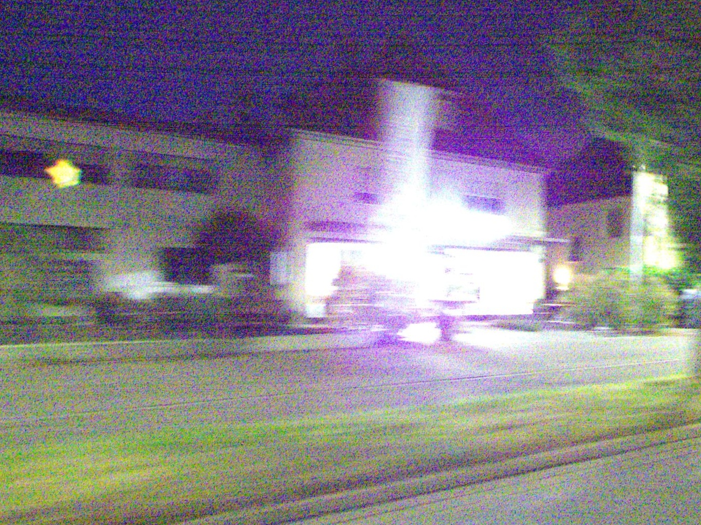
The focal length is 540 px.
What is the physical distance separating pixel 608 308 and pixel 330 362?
11549 mm

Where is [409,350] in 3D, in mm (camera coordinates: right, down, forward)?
(1121, 1593, 10172)

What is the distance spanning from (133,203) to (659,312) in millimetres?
16924

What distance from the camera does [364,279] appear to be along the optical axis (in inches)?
472

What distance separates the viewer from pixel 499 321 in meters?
16.8

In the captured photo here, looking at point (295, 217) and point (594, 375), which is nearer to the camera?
point (594, 375)

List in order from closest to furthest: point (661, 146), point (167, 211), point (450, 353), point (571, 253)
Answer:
point (661, 146) → point (450, 353) → point (167, 211) → point (571, 253)

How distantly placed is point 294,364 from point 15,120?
1380cm

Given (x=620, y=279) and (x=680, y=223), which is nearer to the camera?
(x=680, y=223)

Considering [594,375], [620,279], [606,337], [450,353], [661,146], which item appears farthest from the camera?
[620,279]

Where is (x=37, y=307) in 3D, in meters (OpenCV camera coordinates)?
(-5.05, 0.73, 9.63)

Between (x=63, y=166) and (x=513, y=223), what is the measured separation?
16954 mm

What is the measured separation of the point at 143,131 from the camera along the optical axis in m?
19.0

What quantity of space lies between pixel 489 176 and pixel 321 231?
6.96 meters

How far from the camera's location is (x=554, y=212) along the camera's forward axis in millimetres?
28997

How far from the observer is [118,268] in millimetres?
18611

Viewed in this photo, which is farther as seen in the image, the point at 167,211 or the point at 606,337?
the point at 167,211

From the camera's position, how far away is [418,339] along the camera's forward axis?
39.1 feet

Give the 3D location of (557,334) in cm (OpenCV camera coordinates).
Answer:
(523, 176, 1312)

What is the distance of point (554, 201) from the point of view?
28829mm

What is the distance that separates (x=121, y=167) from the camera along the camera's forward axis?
61.4ft

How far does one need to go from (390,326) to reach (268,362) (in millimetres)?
3610

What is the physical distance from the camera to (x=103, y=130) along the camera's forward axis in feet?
60.9
